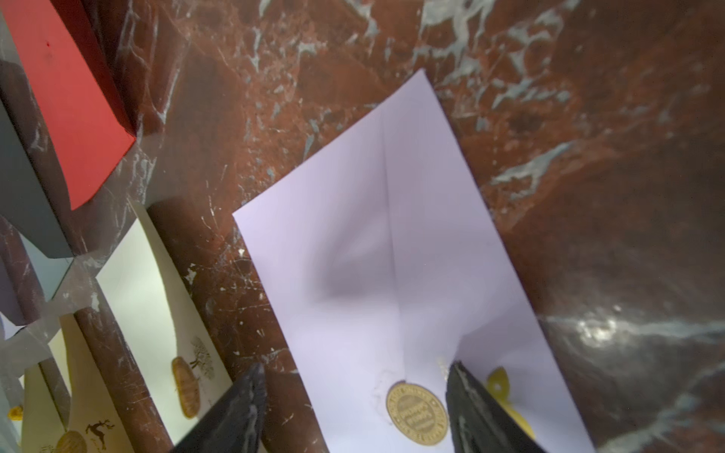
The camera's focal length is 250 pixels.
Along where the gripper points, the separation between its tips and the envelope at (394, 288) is 0.021 m.
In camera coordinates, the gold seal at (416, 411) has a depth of 0.108 m.
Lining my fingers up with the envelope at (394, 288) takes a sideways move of 0.015 m right.
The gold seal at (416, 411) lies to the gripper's right.
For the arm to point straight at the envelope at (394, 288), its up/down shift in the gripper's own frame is 0.021 m up.
